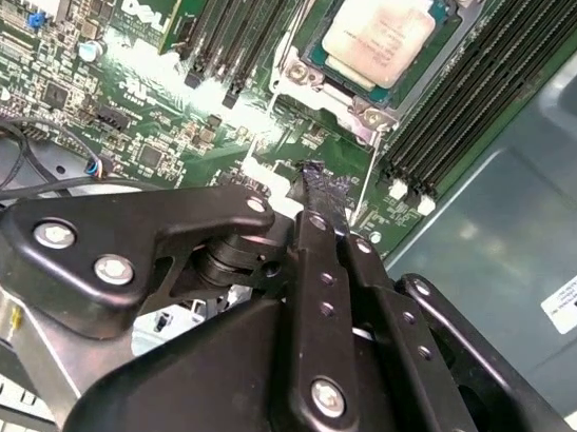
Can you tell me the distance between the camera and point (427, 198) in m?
0.240

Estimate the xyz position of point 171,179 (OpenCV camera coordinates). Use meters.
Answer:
(-0.071, -0.022, 0.253)

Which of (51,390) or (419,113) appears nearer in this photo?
(51,390)

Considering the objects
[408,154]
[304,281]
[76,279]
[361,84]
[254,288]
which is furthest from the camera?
[408,154]

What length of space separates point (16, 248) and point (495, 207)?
0.693 feet

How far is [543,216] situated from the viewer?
0.184 metres

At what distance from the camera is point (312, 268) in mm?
96

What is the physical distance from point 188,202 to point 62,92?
17.2 centimetres

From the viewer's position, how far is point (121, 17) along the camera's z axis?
205mm

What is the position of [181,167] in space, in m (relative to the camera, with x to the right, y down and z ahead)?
(-0.063, -0.029, 0.248)

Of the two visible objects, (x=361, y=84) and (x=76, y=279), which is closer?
(x=76, y=279)

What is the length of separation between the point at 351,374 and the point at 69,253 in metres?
0.051

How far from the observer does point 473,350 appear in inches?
4.07

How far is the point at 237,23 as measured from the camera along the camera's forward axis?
20.3 cm

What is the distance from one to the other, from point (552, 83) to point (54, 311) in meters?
0.245

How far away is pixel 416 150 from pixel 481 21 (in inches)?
2.71

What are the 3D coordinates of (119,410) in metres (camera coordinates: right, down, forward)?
(-0.021, 0.025, 0.052)

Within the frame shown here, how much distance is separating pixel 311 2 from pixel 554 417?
0.615 ft

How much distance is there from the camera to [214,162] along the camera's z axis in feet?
0.808

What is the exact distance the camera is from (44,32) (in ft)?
0.686

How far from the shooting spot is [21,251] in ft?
0.209

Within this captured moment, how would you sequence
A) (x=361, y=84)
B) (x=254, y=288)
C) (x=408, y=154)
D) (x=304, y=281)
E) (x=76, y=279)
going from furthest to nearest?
(x=408, y=154), (x=361, y=84), (x=254, y=288), (x=304, y=281), (x=76, y=279)
